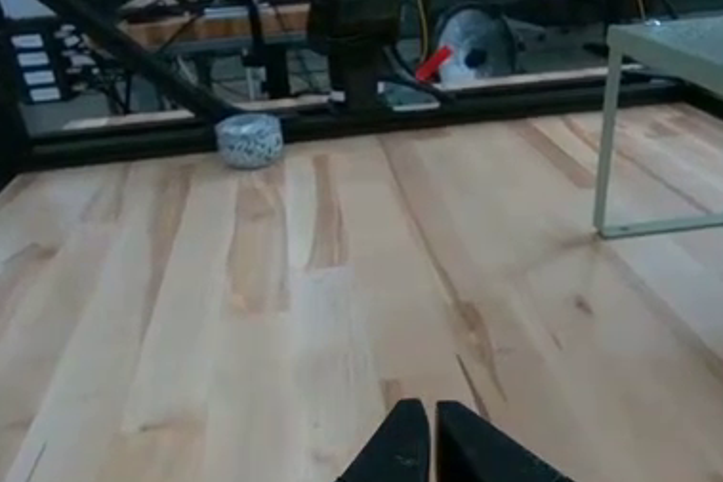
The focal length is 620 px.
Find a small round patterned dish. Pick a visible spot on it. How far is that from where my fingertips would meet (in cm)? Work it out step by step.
Where the fingertips would meet: pixel (442, 434), depth: about 10.9 cm
Small round patterned dish: pixel (247, 132), depth: about 58.5 cm
Forward = object depth - fingertip depth = 58.5 - 10.9 = 47.6 cm
Right of the fingertips: about -13.8 cm
Down from the fingertips: about -20.4 cm
Straight-line distance = sqrt(forward^2 + right^2 + down^2) = sqrt(47.6^2 + (-13.8)^2 + (-20.4)^2) = 53.6 cm
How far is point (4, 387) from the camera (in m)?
0.335
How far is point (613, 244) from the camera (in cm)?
42.7
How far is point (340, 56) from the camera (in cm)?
63.5
